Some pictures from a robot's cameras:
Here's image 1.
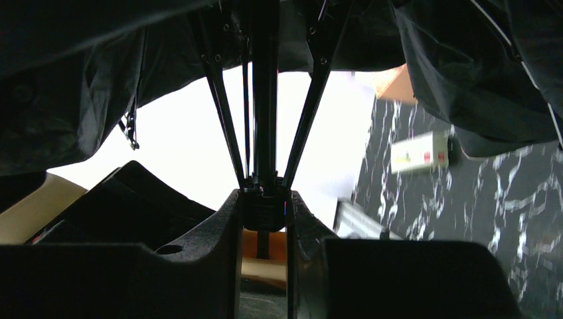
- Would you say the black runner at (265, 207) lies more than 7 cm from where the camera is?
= yes
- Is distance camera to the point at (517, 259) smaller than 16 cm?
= no
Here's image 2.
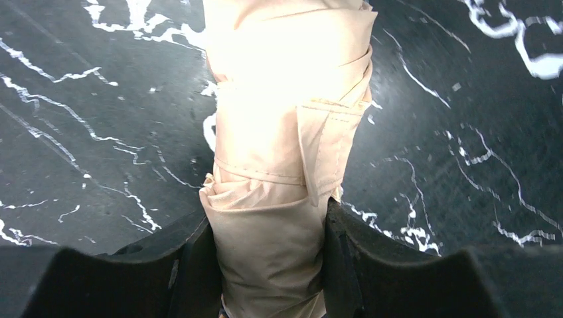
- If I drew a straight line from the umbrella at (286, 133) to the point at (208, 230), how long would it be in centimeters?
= 4.2
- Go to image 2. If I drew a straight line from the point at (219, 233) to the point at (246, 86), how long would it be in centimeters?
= 5.1
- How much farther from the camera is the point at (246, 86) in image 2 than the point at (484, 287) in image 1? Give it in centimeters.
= 6.1
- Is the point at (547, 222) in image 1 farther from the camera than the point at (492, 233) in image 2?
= yes
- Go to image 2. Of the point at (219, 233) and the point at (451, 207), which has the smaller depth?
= point at (219, 233)
